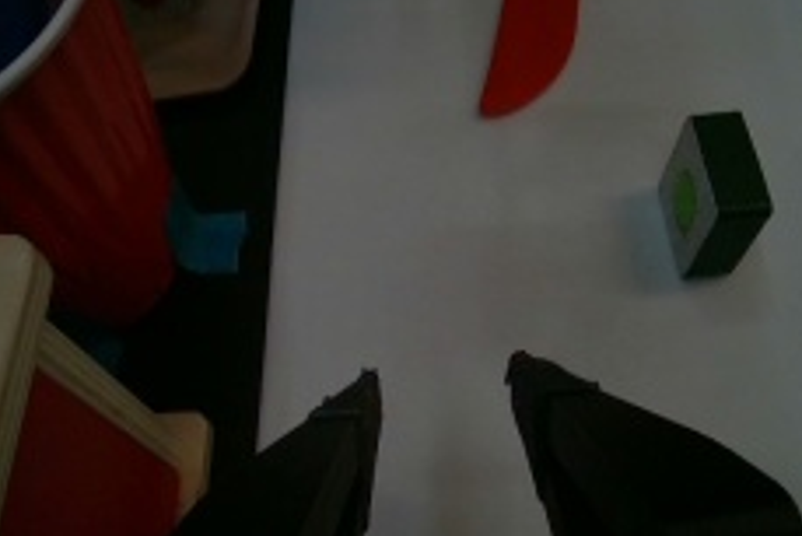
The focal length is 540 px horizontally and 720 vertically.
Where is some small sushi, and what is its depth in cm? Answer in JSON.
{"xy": [716, 190], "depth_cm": 17.9}
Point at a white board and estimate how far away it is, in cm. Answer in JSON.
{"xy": [443, 268], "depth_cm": 21.3}
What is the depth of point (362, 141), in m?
0.235
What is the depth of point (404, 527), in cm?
18.2
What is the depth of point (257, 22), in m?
0.263
